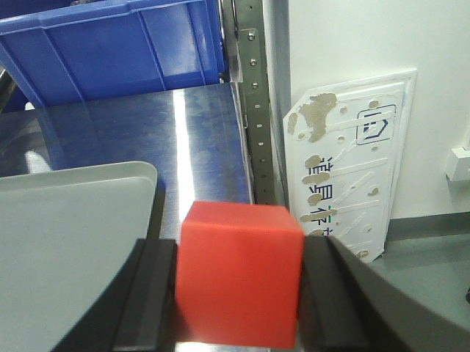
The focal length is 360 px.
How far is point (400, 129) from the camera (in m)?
0.93
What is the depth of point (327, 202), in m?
1.03
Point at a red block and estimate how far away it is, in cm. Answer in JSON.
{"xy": [240, 249], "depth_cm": 9.1}
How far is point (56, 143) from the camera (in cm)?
49.8
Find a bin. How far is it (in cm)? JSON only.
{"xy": [103, 49], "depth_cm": 54.8}
